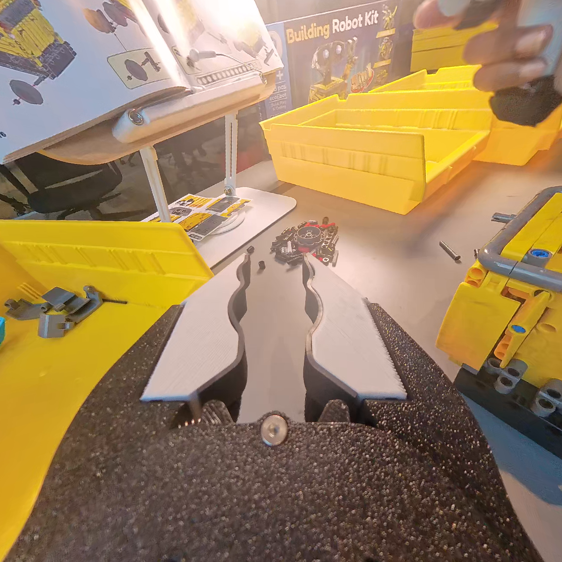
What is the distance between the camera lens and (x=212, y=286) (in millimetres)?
105

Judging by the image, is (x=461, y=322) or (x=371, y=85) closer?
(x=461, y=322)

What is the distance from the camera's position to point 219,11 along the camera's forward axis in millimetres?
275

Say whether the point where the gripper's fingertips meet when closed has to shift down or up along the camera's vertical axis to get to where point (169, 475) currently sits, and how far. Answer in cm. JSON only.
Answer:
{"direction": "down", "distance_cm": 5.2}

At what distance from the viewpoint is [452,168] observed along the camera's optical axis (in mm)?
311

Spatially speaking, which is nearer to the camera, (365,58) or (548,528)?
(548,528)

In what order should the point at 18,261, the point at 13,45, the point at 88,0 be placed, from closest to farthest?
the point at 13,45 → the point at 88,0 → the point at 18,261

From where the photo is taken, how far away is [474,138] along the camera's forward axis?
34.4cm

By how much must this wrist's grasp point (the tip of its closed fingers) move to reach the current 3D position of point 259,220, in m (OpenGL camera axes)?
(-0.034, 0.080, -0.216)

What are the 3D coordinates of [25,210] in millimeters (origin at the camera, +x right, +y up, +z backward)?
(-2802, 767, -2581)

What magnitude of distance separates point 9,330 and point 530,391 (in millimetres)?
479

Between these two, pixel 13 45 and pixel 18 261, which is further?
pixel 18 261

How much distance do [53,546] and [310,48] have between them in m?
0.662

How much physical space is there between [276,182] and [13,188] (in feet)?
12.029

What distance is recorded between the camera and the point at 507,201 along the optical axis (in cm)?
30.8

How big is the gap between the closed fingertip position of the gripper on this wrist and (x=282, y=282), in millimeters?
116

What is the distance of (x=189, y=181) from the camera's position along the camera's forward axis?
2.182m

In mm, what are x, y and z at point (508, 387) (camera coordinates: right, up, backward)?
(126, -59, -131)

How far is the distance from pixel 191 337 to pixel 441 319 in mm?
210

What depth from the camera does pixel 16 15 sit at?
155 millimetres

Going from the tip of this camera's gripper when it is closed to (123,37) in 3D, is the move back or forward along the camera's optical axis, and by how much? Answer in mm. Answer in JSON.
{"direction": "forward", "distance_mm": 33}

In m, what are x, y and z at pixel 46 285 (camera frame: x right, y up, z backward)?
(-0.309, -0.006, -0.311)

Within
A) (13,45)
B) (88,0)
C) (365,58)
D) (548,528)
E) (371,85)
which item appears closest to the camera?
(548,528)

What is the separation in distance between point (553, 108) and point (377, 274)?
0.177 metres

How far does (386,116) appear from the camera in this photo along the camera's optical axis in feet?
1.441

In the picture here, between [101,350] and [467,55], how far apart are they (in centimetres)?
42.0

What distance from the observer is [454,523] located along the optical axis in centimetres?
4.0
